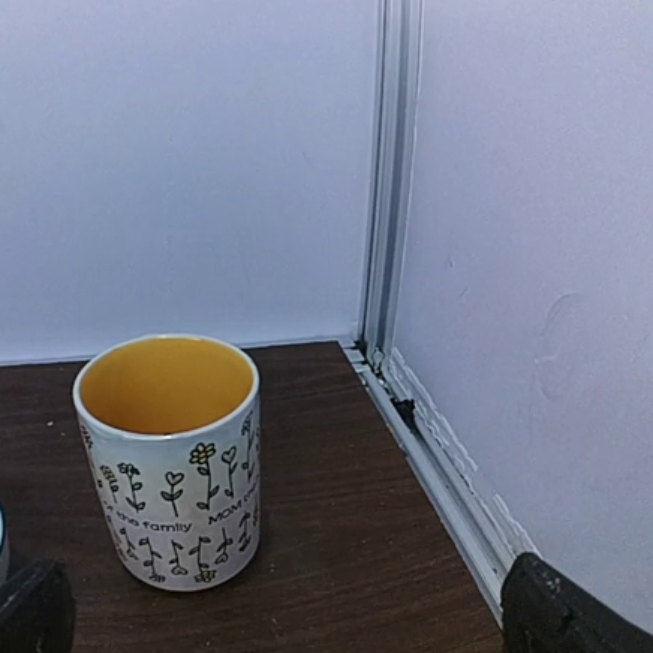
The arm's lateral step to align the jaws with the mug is 4.7 centimeters to the left.
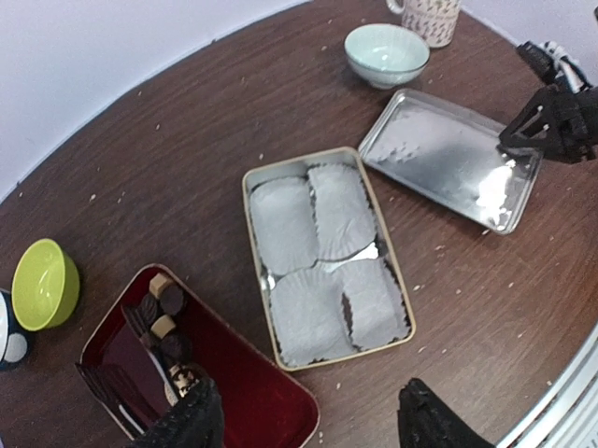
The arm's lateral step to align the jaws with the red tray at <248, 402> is 5.8 centimeters to the left.
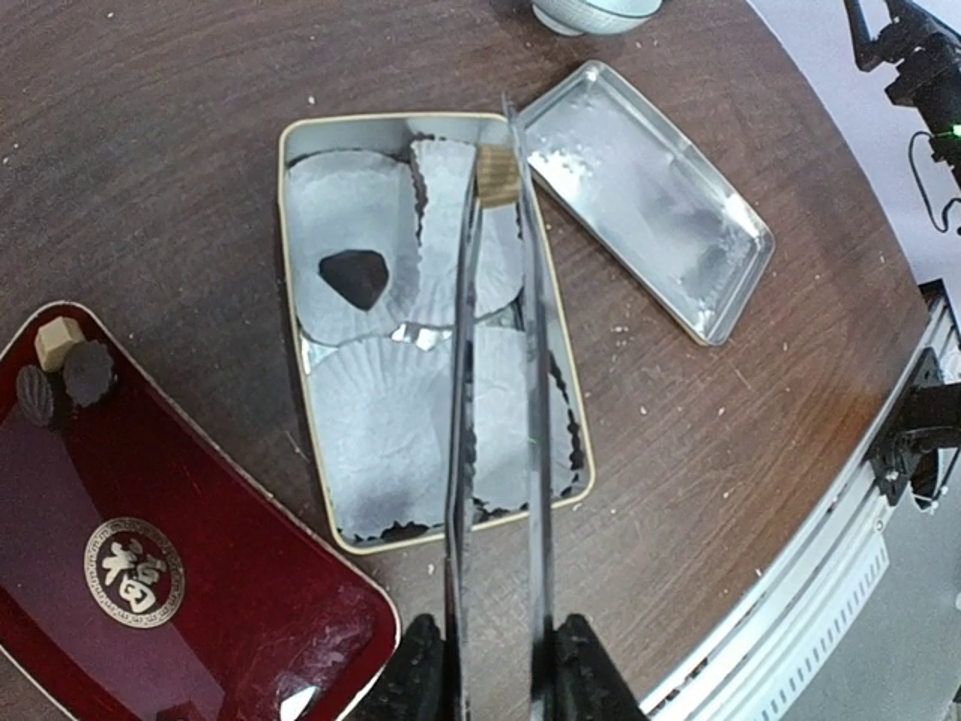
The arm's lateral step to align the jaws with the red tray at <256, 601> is 11.5 centimeters to the left.
